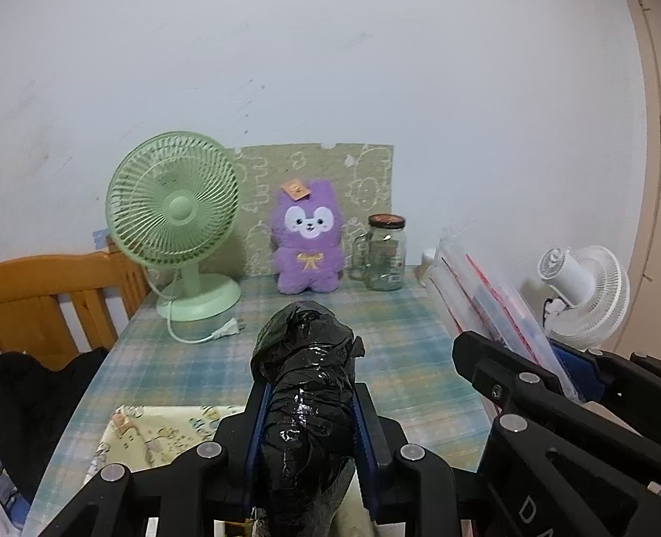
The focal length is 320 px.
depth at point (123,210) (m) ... 0.387
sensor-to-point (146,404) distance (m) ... 0.333
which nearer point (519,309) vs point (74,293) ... point (519,309)
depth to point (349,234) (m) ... 0.703
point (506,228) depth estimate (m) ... 0.760
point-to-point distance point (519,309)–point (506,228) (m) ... 0.773
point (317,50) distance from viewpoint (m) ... 0.544
